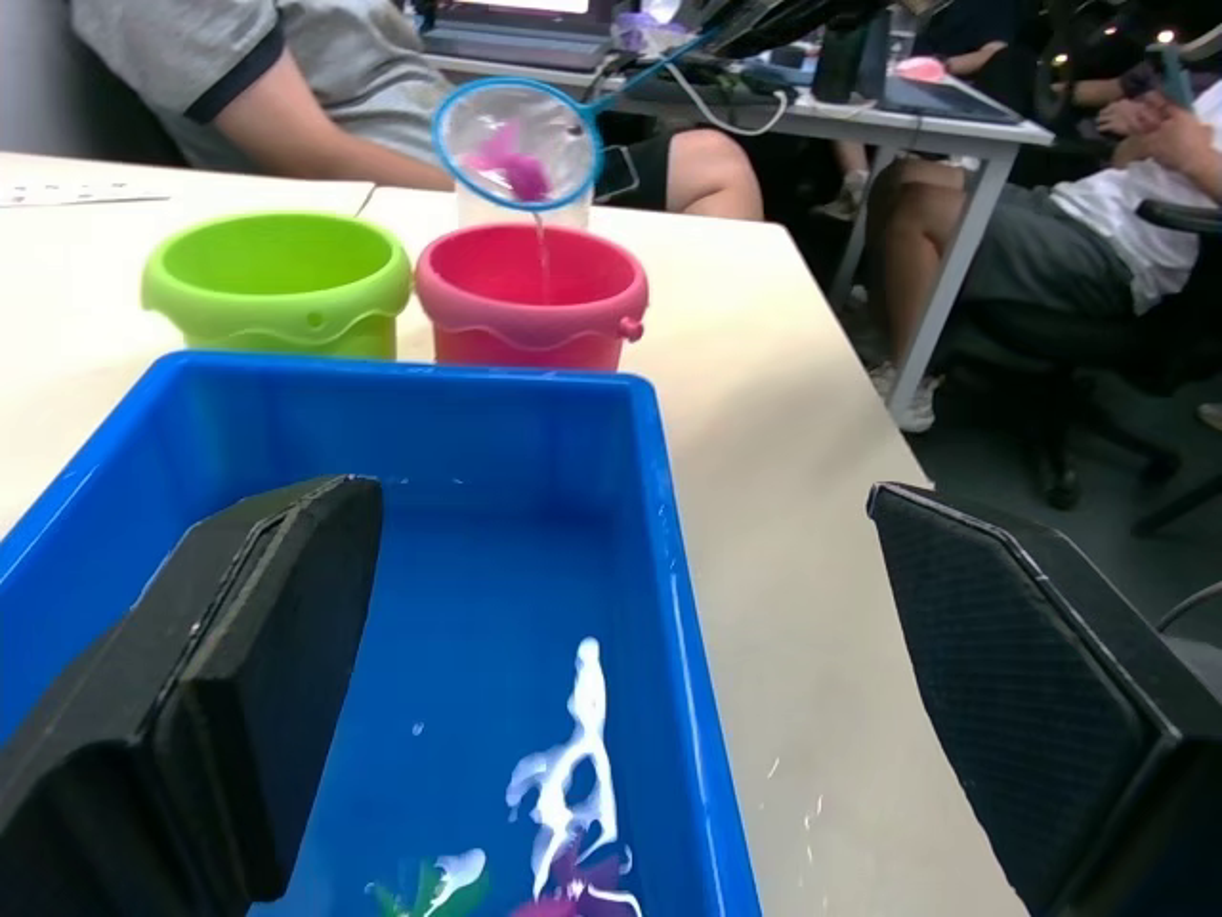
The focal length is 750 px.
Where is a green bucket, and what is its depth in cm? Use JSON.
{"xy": [340, 295], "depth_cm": 31.7}
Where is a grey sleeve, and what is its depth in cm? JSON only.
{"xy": [188, 56], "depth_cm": 87.3}
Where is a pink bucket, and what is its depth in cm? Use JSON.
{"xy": [499, 314], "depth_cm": 32.5}
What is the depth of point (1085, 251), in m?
1.18
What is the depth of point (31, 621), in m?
0.20
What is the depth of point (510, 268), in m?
0.39
